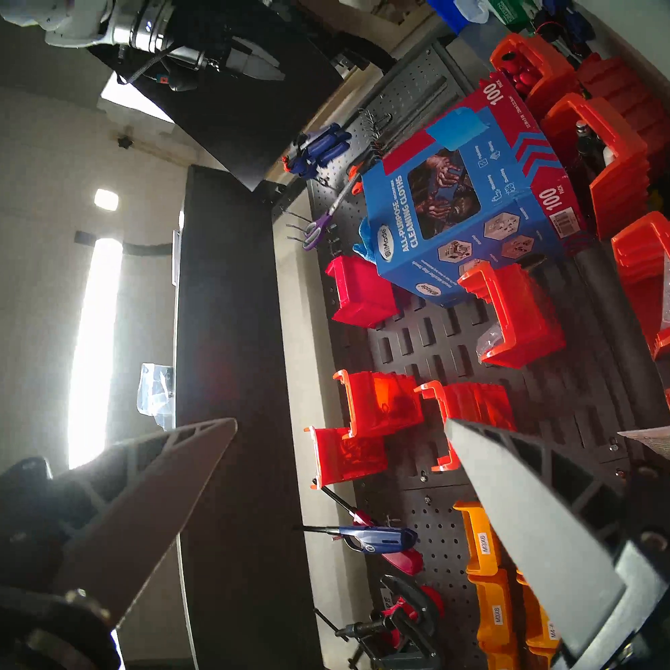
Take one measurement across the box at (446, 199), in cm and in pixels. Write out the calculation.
Actual span ≈ 23.1 cm
Opposite edges: (371, 231), (554, 154)
Apparent span = √((554 - 371)² + (231 - 154)²) = 199 px
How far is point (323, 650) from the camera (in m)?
0.743
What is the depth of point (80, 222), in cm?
187.0
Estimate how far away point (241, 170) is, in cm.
79.2
